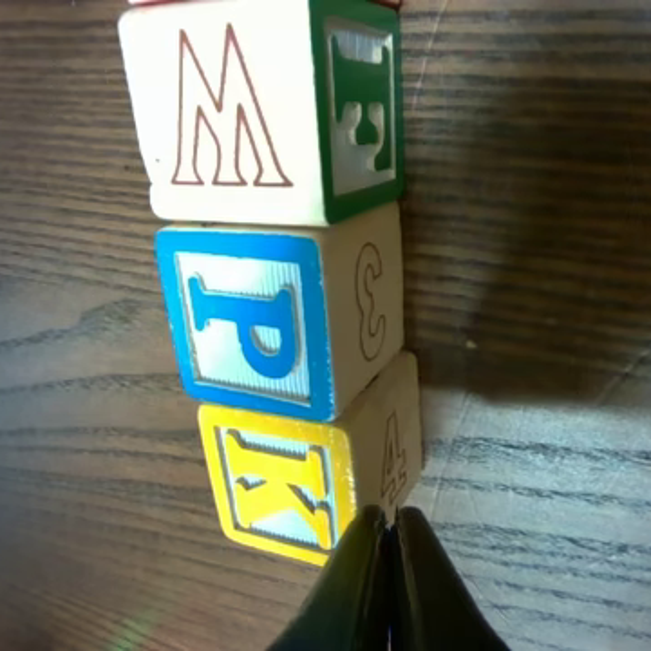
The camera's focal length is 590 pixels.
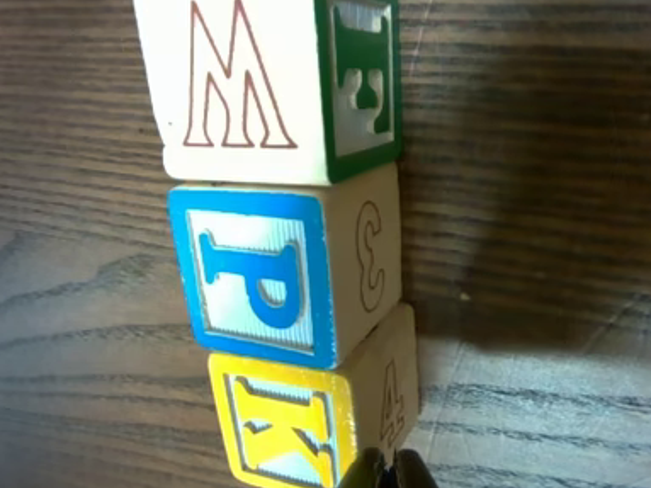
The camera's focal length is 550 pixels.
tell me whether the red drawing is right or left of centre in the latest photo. left
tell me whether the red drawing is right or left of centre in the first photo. left
